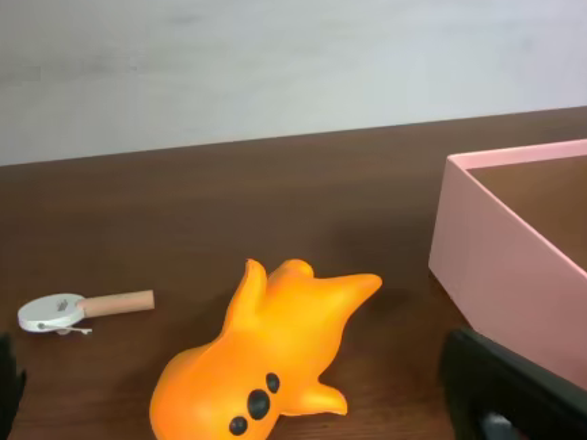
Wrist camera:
Figure out whether the tan wooden handle lies left or right of the hand. -> Left
Given the gripper's current pointing direction, how far ahead of the fingertips is the orange toy (cm)? -> 8 centimetres
How should the TCP move vertically in its camera image, up or down, to point straight at the orange toy? -> Down
